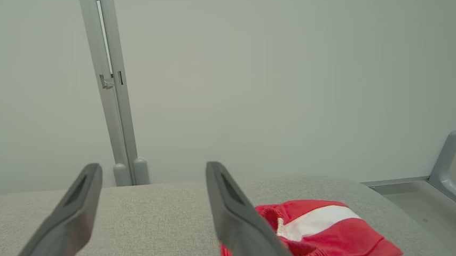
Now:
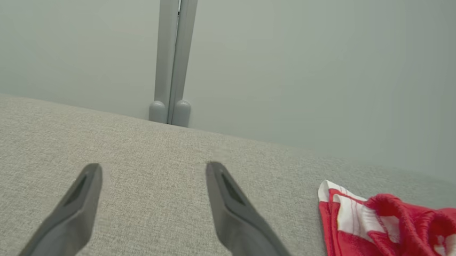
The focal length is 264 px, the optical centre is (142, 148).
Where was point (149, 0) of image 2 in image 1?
[92, 95]
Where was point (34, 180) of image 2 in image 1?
hidden
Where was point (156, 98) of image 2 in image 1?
[116, 161]
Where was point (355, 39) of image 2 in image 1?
[244, 87]
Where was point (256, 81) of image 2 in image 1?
[187, 131]
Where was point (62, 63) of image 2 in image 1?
[34, 153]
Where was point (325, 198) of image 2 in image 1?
hidden
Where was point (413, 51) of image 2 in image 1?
[287, 85]
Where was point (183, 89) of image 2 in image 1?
[136, 150]
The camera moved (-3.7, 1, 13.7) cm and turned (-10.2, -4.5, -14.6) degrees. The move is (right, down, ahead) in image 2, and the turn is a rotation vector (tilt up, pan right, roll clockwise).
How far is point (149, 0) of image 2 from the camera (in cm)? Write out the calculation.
Same point in image 1: (92, 95)
Lens distortion: small
With the camera's turn undone = (92, 95) rotated by (10.2, 4.5, 14.6) degrees = (133, 36)
Shift in y = 36 - 0 = 36 px
Pixels from centre = 36 - 148 = -112 px
Depth = (focal length * move down - pixels from centre * move ahead) / shift = (264 * 1 - (-112) * 13.7) / 36 = (264 - (-1534.4)) / 36 = 1798.4 / 36 = 50.0 cm
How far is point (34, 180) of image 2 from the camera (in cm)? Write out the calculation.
Same point in image 1: hidden, so can't triangulate
Depth by eye: about 21.4 cm
